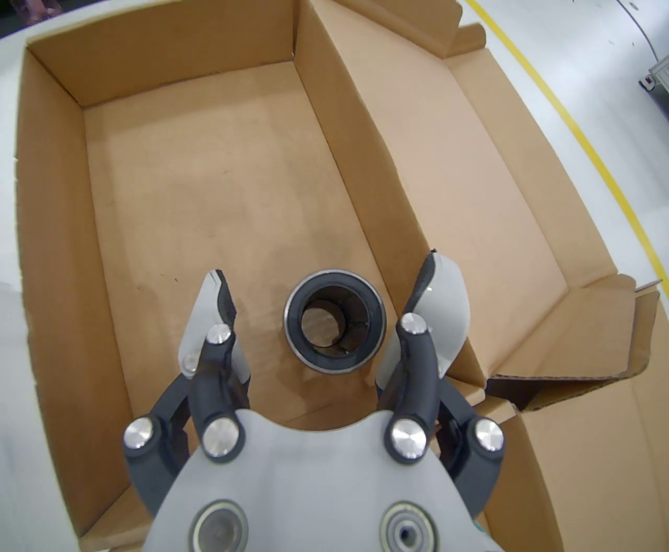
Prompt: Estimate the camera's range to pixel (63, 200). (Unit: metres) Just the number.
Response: 0.160

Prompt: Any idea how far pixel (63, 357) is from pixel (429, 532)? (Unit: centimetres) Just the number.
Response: 18.0

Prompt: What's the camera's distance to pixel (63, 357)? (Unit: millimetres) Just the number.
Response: 124

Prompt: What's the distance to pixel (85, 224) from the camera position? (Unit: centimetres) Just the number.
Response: 17.5

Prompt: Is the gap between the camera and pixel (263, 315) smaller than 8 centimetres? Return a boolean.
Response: false

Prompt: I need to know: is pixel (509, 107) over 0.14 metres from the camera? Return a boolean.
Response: true

